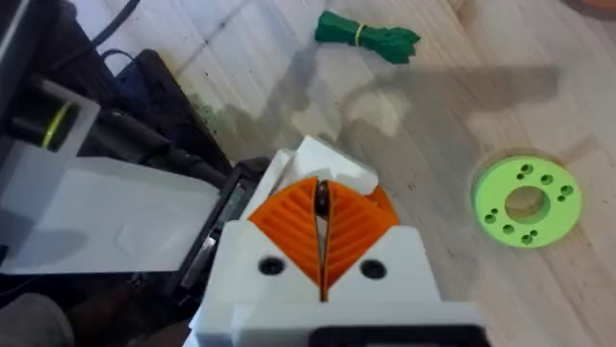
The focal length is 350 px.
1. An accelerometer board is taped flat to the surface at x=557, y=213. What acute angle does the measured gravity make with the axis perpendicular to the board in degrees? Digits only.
6
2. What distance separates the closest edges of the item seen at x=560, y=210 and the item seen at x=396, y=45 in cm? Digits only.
13
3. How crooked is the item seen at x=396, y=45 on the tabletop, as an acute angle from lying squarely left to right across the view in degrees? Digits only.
16
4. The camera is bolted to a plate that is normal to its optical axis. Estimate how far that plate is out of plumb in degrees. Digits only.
68
